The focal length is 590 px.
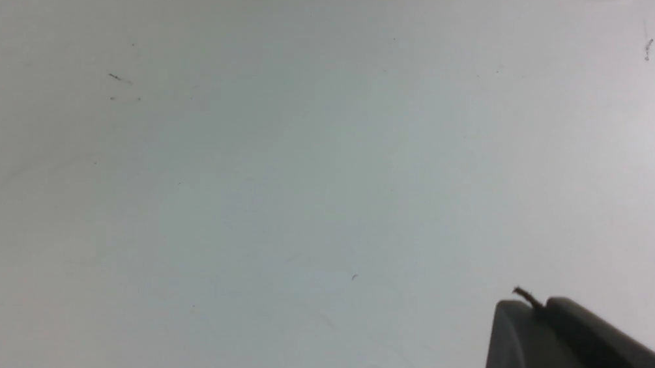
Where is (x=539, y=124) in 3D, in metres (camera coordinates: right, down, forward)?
(0.133, -0.038, 0.376)

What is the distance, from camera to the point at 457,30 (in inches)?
15.09

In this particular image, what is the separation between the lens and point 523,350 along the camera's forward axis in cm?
9.5

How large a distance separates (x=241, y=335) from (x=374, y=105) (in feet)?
0.52

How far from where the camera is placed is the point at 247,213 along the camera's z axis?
33.7 cm

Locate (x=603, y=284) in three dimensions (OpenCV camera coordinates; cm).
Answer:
(16.4, 6.0, 35.7)

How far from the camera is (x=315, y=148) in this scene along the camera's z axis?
35.1 centimetres

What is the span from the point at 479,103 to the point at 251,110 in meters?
0.14

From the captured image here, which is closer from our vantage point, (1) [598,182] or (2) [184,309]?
(2) [184,309]

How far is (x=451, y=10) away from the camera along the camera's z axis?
0.39 m

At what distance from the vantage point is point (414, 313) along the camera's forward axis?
337mm

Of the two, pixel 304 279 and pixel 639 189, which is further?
pixel 639 189

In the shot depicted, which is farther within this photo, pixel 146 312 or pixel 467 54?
pixel 467 54

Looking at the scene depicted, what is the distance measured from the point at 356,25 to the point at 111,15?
0.15m

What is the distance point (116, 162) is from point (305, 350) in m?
0.15

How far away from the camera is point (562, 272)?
35.5cm

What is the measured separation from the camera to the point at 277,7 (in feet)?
1.21

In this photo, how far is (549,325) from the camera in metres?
0.10

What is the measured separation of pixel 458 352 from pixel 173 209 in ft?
0.59

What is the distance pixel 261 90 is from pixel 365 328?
0.502 feet

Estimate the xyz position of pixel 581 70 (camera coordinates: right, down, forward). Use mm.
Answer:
(163, -73, 389)
